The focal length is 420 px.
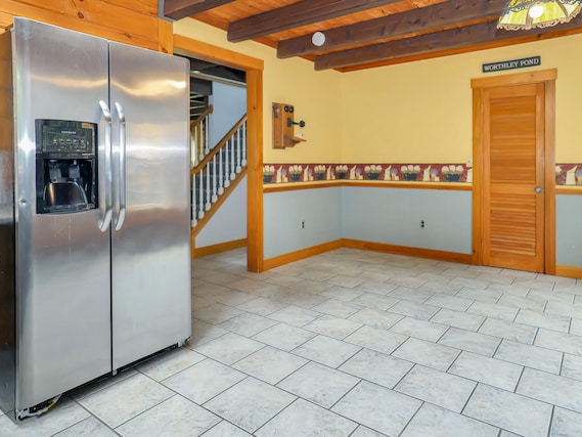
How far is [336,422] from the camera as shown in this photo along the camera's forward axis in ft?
6.70

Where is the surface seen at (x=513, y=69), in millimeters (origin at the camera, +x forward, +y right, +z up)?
(4783, 2537, 1698)

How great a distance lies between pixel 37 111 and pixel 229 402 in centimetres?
171

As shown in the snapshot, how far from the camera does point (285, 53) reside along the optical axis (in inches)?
195

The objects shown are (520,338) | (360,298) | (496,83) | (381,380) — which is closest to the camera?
(381,380)

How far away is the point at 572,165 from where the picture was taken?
4.55 metres

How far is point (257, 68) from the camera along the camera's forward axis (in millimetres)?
4822

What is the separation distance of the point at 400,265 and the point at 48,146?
4.17 m

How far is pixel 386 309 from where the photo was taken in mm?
3612

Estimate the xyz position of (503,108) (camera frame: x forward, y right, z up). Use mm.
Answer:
(4908, 2483, 1276)

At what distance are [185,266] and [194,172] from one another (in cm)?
355

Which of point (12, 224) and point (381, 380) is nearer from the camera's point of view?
point (12, 224)

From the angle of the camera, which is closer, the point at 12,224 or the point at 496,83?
the point at 12,224

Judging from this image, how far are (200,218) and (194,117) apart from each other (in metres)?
3.39

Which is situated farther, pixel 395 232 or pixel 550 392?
pixel 395 232

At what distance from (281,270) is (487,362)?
9.13 ft

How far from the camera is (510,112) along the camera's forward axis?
4.86m

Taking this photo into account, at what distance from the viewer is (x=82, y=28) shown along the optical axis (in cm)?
289

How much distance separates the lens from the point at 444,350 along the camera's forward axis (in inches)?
110

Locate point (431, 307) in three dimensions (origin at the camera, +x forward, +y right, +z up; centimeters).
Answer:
(365, 121, -77)

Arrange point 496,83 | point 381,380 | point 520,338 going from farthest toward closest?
point 496,83, point 520,338, point 381,380

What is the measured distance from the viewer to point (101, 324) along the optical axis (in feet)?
7.58

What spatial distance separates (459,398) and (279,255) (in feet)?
10.8
